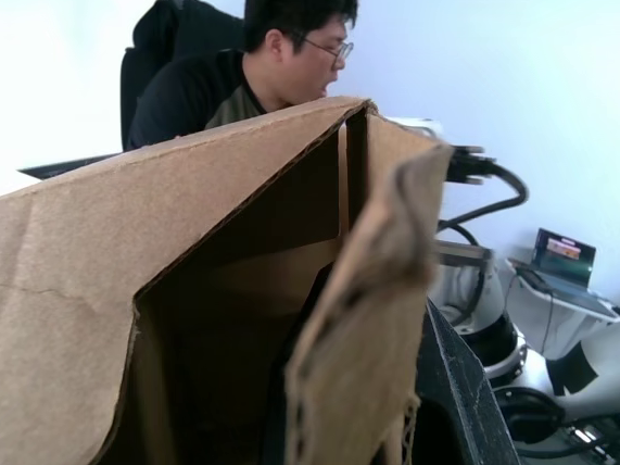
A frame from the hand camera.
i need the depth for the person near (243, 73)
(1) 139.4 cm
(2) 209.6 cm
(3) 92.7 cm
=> 3
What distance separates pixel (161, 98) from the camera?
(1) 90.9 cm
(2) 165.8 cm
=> 1
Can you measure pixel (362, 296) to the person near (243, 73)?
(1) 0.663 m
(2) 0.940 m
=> 2
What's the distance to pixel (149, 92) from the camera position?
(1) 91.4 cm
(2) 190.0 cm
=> 1
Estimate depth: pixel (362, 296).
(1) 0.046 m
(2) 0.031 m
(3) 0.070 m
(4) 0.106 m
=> 3
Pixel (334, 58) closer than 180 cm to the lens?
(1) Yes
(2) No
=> 1
